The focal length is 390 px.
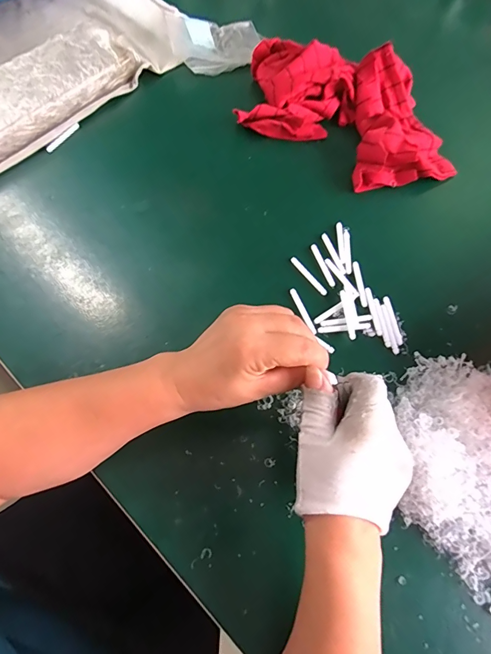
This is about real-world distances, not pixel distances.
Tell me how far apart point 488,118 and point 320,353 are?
635 millimetres

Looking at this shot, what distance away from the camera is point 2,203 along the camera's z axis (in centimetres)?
47.3

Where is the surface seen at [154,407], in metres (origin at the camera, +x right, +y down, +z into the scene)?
(-0.073, 0.065, 0.312)

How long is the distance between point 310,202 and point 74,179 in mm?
304

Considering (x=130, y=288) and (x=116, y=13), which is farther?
(x=116, y=13)

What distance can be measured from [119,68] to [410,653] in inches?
29.25

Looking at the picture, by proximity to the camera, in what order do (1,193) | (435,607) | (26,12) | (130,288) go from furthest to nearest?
(26,12)
(1,193)
(130,288)
(435,607)

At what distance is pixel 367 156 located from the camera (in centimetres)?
50.3

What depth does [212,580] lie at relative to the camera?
33.0 cm

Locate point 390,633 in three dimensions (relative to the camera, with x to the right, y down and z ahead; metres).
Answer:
(0.122, 0.257, 0.324)

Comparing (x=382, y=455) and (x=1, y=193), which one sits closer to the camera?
(x=382, y=455)

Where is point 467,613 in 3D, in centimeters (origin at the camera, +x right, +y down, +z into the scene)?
(19.0, 24.5, 33.0)

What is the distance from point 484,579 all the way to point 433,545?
0.047 metres

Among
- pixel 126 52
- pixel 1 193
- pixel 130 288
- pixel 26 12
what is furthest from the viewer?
pixel 26 12

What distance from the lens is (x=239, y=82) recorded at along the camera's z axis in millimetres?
591

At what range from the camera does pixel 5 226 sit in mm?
458

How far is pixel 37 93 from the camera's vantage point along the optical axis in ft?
1.637

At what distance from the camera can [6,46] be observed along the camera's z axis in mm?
599

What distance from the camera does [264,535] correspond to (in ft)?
1.134

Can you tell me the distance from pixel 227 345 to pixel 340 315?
19.1 cm

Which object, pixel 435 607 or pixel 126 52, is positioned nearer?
pixel 435 607

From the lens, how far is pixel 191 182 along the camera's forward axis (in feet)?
1.645

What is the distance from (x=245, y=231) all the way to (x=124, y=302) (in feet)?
0.552
